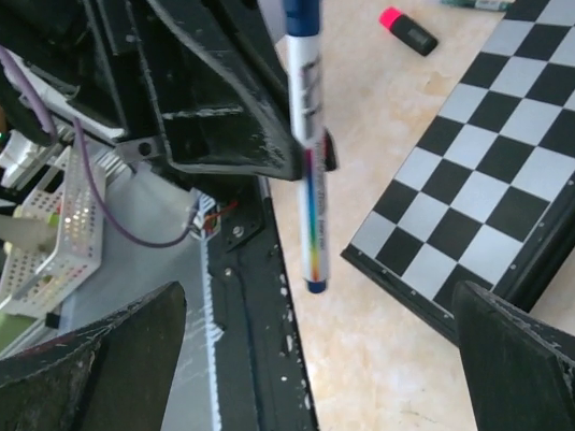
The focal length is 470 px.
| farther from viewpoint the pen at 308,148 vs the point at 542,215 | point at 542,215 |
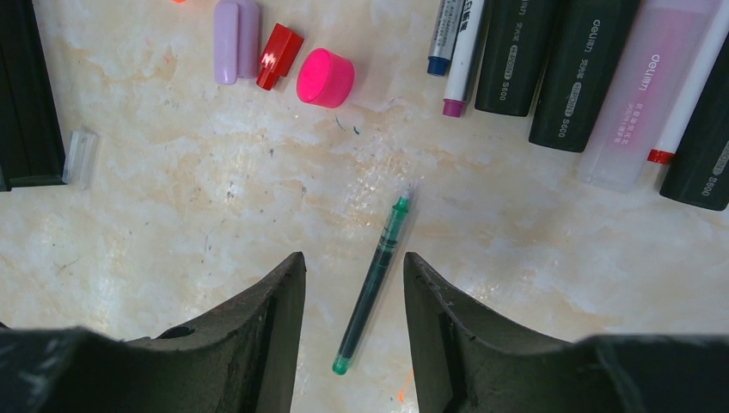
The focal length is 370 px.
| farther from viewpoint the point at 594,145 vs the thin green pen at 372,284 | thin green pen at 372,284 |
